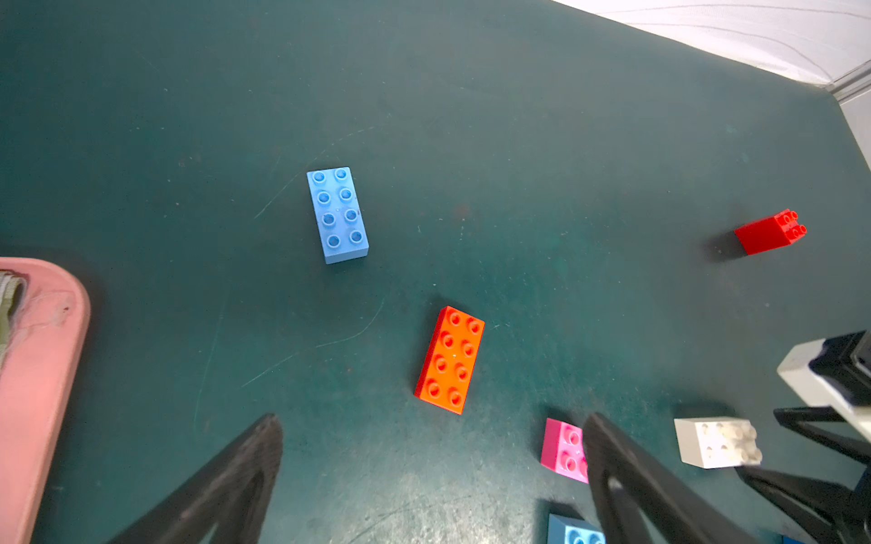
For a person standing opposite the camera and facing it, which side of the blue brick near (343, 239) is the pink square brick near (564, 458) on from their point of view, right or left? left
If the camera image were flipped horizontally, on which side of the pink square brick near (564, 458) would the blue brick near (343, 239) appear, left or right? right
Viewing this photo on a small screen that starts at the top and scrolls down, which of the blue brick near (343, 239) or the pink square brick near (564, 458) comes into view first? the blue brick
